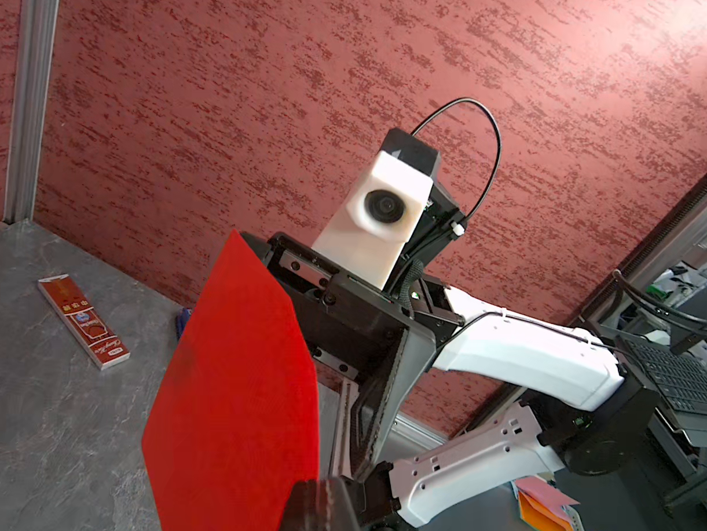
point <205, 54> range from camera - 0.603 m
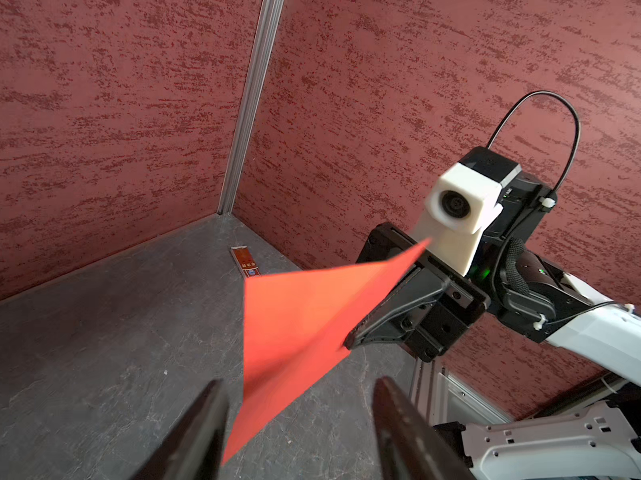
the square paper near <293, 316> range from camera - 0.099 m
